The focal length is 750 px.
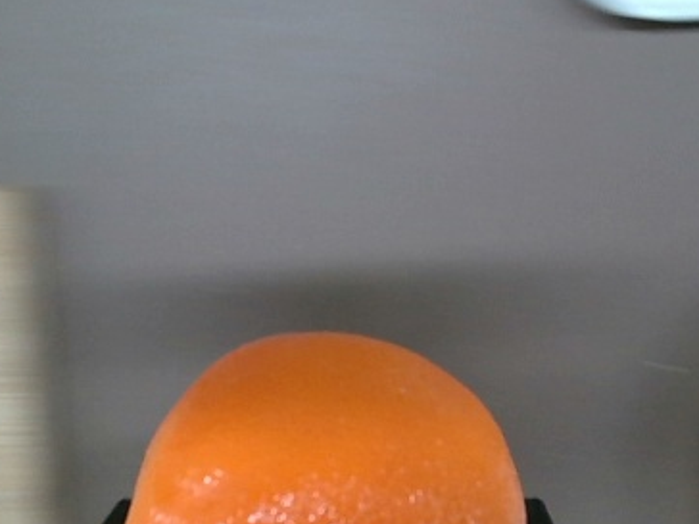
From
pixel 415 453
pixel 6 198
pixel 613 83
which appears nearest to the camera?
pixel 415 453

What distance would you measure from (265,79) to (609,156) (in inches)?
5.29

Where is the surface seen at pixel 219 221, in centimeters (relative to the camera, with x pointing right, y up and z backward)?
(-4.8, 1.5, -27.7)

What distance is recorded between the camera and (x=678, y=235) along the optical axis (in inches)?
11.39

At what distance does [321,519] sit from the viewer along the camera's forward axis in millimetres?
112

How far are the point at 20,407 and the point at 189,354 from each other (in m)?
0.061

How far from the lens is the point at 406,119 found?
10.92 inches

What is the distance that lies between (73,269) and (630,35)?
22.7cm

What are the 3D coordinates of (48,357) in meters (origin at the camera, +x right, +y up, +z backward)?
(-0.111, -0.035, -0.278)

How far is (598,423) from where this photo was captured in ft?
0.973

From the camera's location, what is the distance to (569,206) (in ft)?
0.936

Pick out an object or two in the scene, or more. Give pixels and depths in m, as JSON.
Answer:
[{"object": "orange", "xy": [317, 517], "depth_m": 0.112}]

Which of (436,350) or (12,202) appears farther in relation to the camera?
(436,350)

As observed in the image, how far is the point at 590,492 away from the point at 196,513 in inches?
9.03

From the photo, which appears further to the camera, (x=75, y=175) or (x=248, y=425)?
(x=75, y=175)

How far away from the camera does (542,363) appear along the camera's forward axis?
292 millimetres

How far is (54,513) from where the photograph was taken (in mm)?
282

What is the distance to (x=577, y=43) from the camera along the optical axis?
0.911ft
